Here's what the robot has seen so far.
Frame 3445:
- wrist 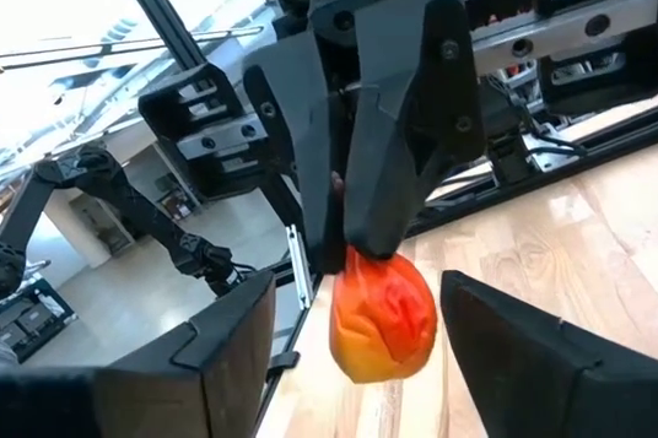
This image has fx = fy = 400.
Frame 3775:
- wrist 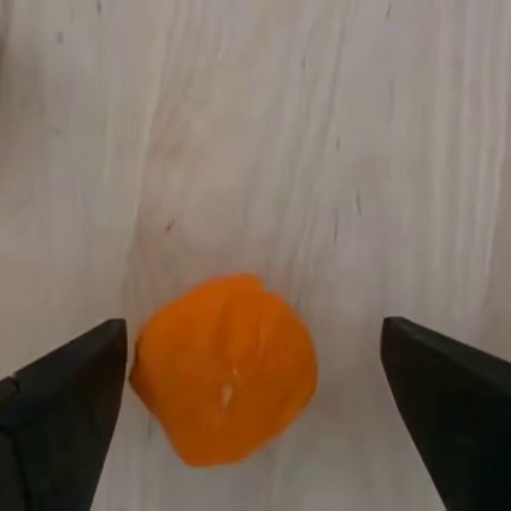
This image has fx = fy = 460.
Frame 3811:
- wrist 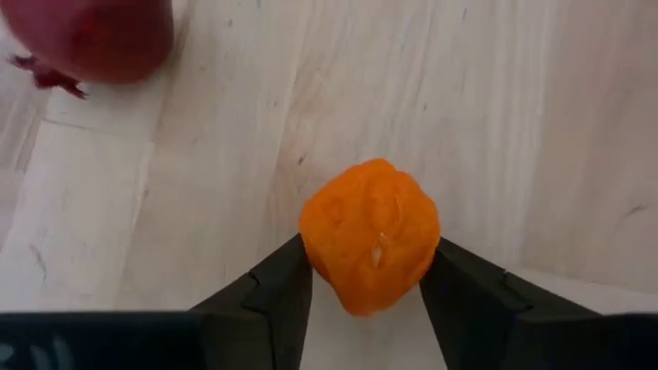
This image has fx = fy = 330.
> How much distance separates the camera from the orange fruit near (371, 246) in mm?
83 millimetres.
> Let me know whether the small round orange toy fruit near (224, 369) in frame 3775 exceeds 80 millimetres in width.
No.
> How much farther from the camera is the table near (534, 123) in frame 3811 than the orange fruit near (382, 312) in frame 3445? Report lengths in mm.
40 millimetres.
